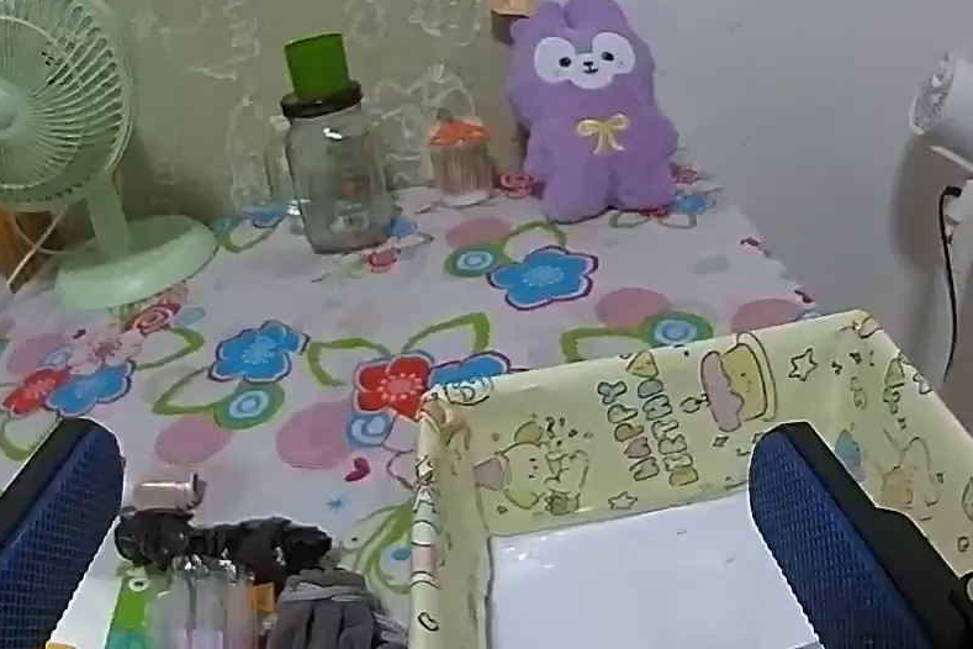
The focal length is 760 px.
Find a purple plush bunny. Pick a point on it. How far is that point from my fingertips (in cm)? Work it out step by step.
Where the fingertips would meet: at (440, 421), depth ≈ 12.9 cm
Purple plush bunny: at (580, 70), depth ≈ 65.3 cm
Forward = object depth − fingertip depth = 65.3 − 12.9 = 52.4 cm
Right of the fingertips ≈ 12.7 cm
Down from the fingertips ≈ -16.0 cm
Distance = √(forward² + right² + down²) = √(52.4² + 12.7² + (-16.0)²) = 56.2 cm
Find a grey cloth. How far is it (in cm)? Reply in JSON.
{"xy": [333, 643], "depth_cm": 26.0}
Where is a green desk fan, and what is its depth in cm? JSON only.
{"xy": [11, 75], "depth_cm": 52.4}
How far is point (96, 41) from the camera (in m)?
0.541
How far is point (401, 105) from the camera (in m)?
0.772
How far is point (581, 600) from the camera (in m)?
0.287
